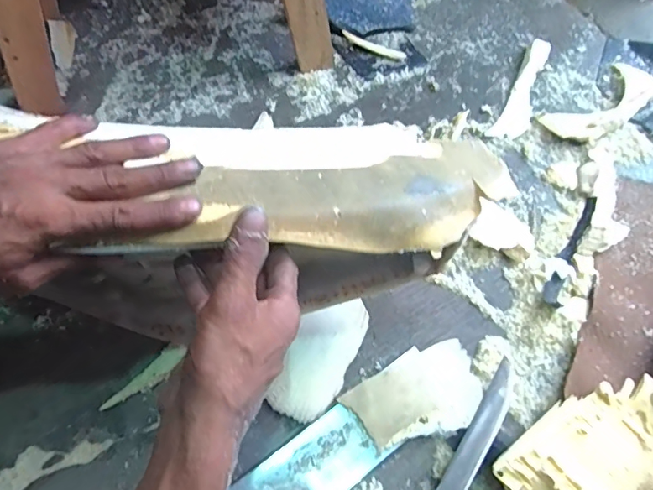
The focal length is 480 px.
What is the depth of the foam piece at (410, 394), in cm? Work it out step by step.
Endpoints: (366, 430), (470, 359)
True size: about 14.1 cm
Size in pixels = sqrt((470 - 366)^2 + (430 - 359)^2) = 126 px
Distance = focal length * true size / size in pixels = 480 * 14.1 / 126 = 53.7 cm
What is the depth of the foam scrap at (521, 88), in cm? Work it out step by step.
Endpoints: (548, 41), (501, 138)
True size: about 17.1 cm
Size in pixels = sqrt((548 - 501)^2 + (138 - 41)^2) = 108 px
Distance = focal length * true size / size in pixels = 480 * 17.1 / 108 = 76.0 cm
